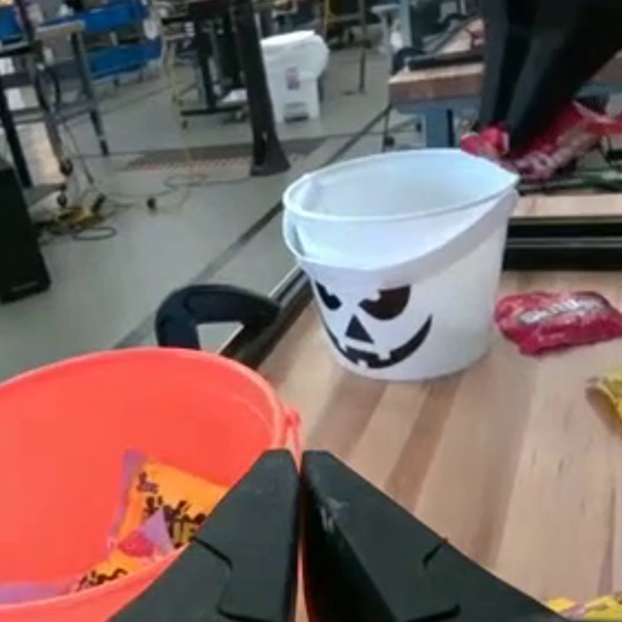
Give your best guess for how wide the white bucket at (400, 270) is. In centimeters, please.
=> 12.4
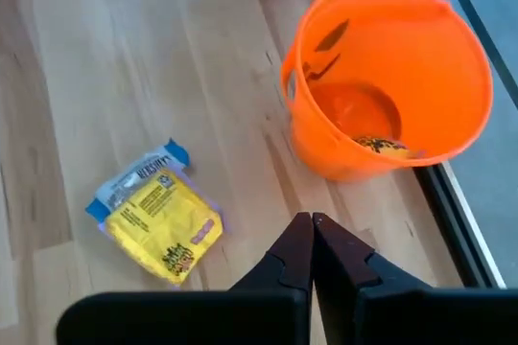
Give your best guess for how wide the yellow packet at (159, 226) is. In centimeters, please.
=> 7.2
